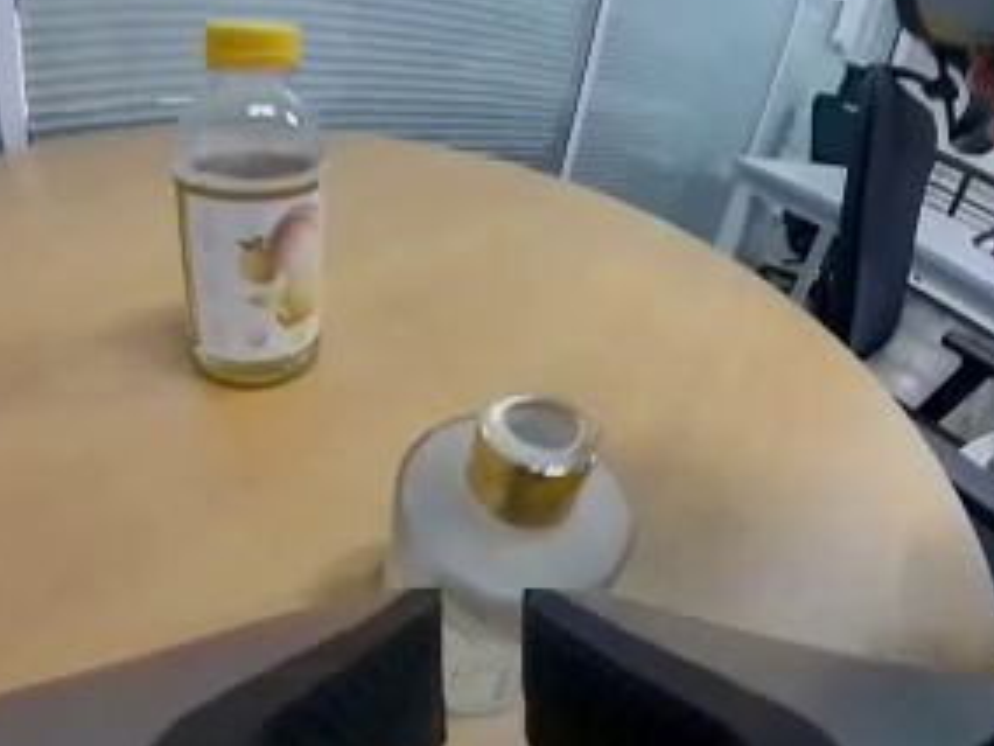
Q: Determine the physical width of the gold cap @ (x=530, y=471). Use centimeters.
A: 2.6 cm.
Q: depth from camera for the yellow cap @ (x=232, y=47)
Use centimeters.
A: 18.5 cm.
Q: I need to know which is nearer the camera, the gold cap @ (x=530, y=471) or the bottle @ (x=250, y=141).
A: The gold cap.
